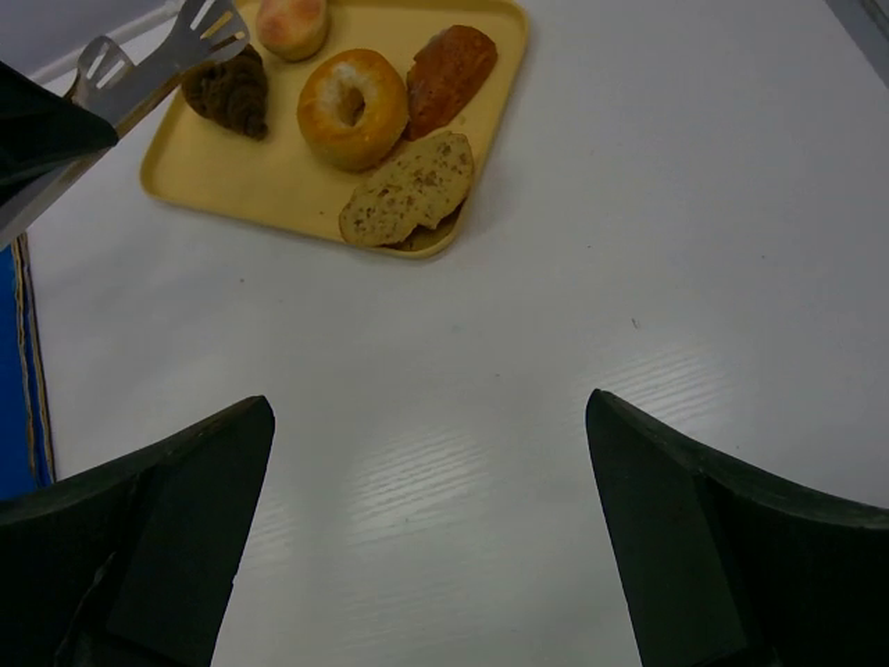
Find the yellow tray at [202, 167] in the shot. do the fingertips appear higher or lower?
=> Lower.
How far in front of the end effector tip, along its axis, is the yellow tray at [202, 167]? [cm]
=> 33.1 centimeters.
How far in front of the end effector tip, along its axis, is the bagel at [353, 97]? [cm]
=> 31.6 centimeters.
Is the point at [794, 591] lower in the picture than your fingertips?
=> Yes.
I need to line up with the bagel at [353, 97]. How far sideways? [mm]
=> 63 millimeters left.
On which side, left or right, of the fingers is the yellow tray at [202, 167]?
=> Left.
